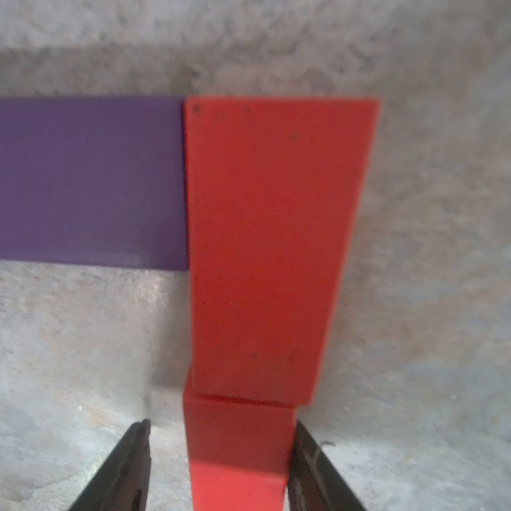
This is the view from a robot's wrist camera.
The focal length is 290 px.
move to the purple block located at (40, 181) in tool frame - 3 cm left, 8 cm up, 1 cm back
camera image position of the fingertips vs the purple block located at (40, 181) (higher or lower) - lower
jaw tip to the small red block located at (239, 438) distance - 2 cm
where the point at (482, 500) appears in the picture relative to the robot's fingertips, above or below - below
